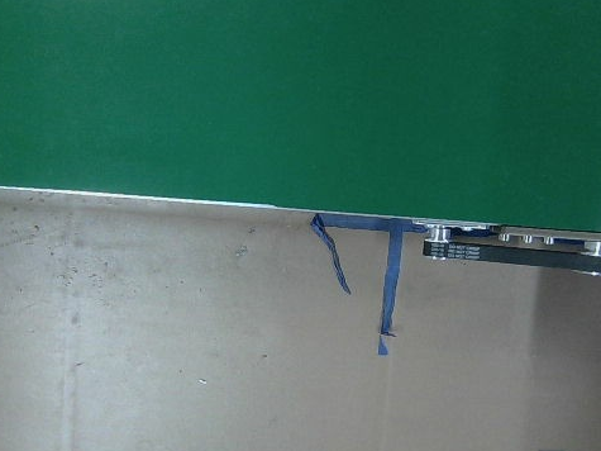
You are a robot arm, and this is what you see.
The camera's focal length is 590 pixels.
Depth order question: does the spot at pixel <489, 208> come after the spot at pixel <22, 219> going away from the camera? (yes/no)
Answer:
No
Is the spot at pixel <567, 333> set back farther from the camera than the spot at pixel <416, 181>? (yes/no)
Answer:
Yes
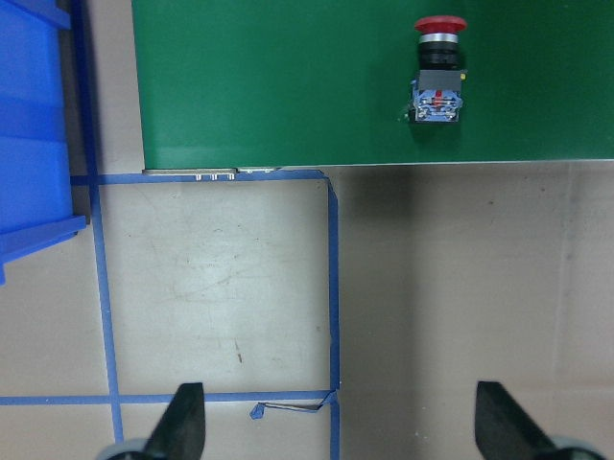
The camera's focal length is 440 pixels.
Depth order question: does the spot at pixel <464, 347> come after the spot at pixel <276, 55> going away from the camera? (yes/no)
Answer:
Yes
Is the spot at pixel <369, 141> set back farther from the camera than the spot at pixel <523, 247>? (yes/no)
Answer:
No
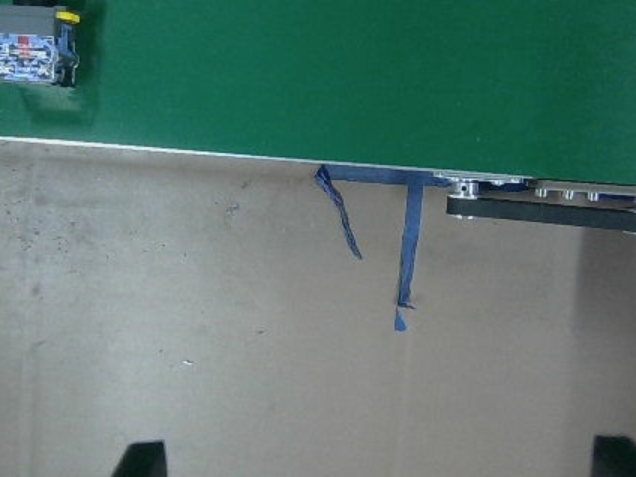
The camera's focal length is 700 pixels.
Depth order question: does the spot at pixel <50, 18> come after the spot at pixel <480, 360> going away from the camera? (yes/no)
Answer:
No
Is the spot at pixel <185, 21> set back farther from the camera than the spot at pixel <530, 321>? (yes/no)
Answer:
No
